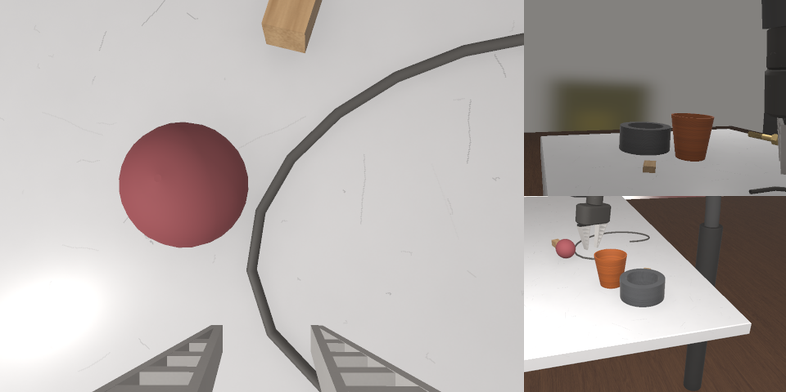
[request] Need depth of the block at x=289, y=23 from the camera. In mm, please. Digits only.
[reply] 154
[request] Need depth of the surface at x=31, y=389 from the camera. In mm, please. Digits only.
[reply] 182
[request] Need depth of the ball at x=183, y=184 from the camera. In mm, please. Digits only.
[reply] 119
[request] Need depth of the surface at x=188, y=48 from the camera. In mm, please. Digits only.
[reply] 181
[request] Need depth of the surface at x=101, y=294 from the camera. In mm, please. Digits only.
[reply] 180
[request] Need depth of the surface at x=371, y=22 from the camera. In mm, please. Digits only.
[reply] 167
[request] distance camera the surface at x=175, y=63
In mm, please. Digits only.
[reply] 182
